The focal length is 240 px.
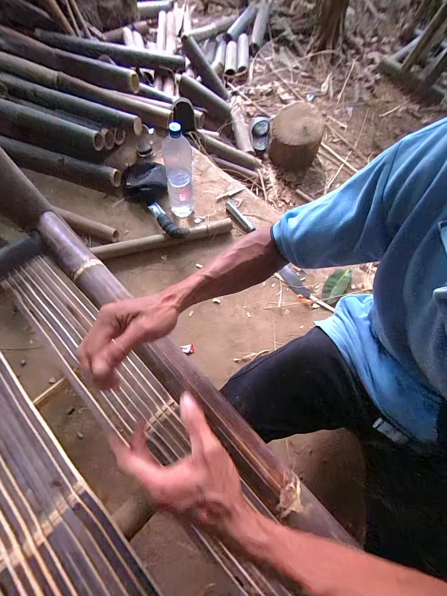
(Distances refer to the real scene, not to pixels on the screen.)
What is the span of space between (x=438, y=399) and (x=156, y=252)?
2.596ft

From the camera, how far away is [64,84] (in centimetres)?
85.0

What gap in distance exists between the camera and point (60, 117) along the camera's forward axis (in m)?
0.813

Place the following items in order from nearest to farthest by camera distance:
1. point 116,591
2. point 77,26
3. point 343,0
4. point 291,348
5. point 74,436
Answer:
point 116,591
point 291,348
point 74,436
point 77,26
point 343,0

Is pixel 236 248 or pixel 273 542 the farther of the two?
pixel 236 248

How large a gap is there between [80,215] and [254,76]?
1.527 meters

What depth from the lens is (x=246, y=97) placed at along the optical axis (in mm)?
1497

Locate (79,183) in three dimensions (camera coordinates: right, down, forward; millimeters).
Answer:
(-552, -438, 920)

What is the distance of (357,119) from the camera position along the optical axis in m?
1.511

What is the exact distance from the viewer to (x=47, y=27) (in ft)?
3.477

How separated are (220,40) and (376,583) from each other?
7.813ft

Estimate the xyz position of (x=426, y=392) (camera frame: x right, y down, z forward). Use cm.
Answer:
(33.1, 15.4, 39.6)

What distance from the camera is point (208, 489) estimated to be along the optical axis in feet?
0.732

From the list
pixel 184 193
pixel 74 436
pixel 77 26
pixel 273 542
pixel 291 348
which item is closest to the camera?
pixel 273 542

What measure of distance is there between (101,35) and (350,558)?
1904 mm

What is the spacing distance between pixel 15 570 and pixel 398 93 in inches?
101.18

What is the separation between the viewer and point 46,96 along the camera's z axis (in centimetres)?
82.6

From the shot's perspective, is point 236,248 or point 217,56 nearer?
point 236,248

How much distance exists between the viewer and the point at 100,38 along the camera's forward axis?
1156 mm

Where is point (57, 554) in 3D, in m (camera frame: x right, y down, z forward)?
(-0.217, 0.336, 0.310)

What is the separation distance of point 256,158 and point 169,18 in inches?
45.69

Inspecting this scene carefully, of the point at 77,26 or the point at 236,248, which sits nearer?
the point at 236,248

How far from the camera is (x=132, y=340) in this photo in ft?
0.837
